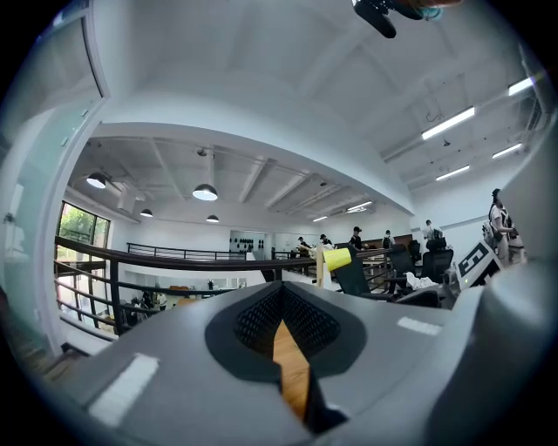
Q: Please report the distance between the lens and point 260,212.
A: About 6.931 metres
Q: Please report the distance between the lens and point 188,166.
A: About 3.461 metres
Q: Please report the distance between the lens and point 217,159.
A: About 3.426 metres
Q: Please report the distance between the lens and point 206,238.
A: About 5.581 metres
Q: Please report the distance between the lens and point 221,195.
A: About 5.668 metres
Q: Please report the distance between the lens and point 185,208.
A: About 5.304 metres
